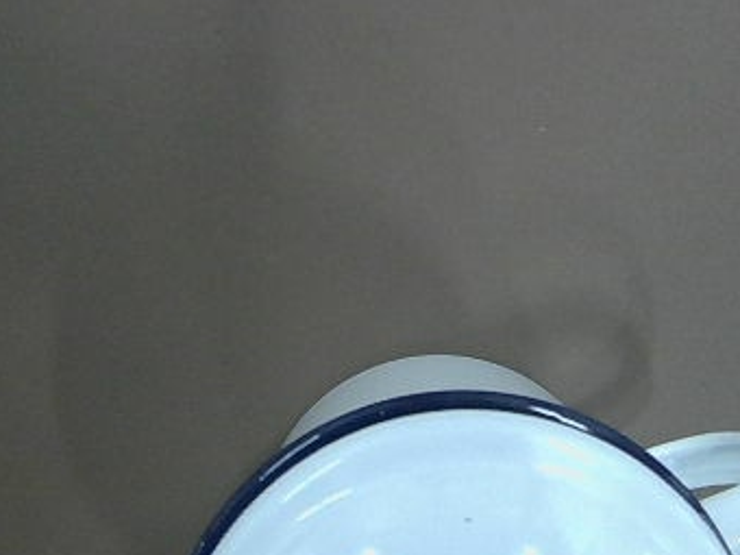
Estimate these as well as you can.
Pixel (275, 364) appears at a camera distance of 28.6 centimetres.
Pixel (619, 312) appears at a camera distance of 28.3 centimetres.
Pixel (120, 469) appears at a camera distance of 28.9 centimetres.
